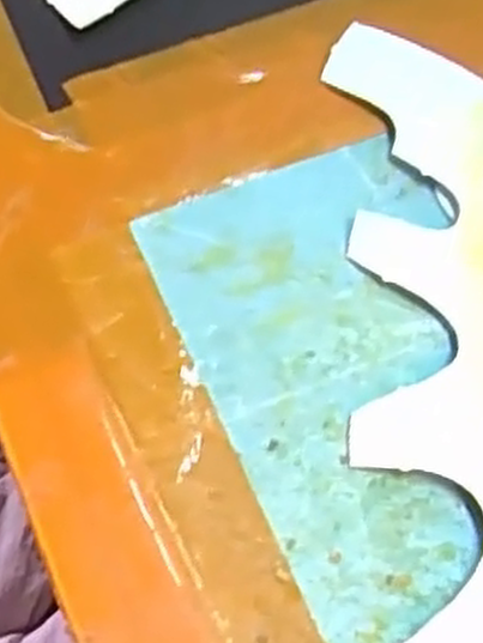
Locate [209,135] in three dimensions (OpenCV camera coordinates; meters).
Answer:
(-0.010, -0.053, 0.291)

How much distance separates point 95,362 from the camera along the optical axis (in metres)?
0.25

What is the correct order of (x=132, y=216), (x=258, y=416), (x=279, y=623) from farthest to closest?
(x=132, y=216) > (x=258, y=416) > (x=279, y=623)

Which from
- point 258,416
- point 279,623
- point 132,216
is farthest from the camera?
point 132,216

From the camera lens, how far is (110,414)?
9.63 inches

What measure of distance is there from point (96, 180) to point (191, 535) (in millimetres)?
107

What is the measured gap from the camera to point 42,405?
0.801ft

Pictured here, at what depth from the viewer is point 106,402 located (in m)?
0.25

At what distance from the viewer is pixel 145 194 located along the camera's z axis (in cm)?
27.9

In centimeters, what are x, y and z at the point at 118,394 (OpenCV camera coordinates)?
(-3.2, 1.9, 24.8)

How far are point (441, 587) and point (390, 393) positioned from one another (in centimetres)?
5.1

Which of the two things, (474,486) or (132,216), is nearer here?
(474,486)

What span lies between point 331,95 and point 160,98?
5.0 centimetres

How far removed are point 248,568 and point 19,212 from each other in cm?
11.7

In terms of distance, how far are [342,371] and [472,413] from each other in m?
0.04

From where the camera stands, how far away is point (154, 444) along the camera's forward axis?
0.24m

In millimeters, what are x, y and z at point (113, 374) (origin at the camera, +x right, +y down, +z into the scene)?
(-34, 14, 250)

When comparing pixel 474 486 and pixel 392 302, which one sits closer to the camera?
pixel 474 486

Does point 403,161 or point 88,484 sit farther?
point 403,161

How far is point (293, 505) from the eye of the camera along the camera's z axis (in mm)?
237

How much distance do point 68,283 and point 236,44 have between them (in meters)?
0.10

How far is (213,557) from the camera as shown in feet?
0.75

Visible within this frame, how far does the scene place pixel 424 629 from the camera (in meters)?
0.22
